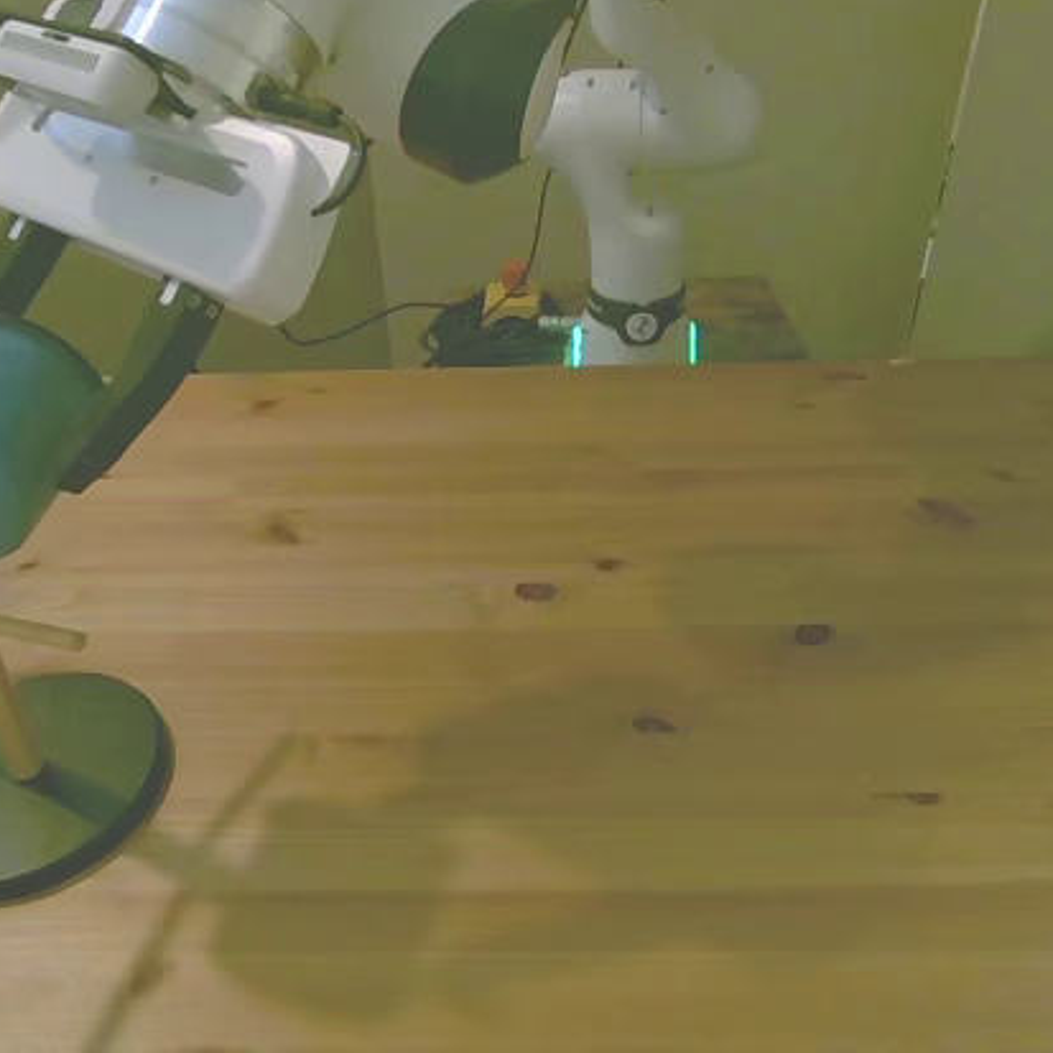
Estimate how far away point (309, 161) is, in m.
0.398
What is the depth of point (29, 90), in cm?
47.1
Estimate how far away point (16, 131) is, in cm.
46.9
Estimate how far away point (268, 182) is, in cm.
39.8
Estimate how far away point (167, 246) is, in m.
0.410
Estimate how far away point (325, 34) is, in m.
0.449
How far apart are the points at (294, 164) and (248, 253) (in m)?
0.040
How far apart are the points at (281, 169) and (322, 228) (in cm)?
2.8
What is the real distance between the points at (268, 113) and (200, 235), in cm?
6.6
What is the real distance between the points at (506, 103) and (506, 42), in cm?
2.8
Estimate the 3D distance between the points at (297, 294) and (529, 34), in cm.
19.3
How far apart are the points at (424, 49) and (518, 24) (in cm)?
4.8
